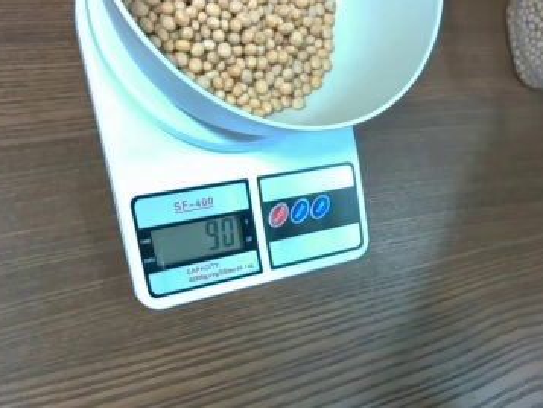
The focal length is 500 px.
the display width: 2.0 cm.
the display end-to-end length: 5.0 cm.
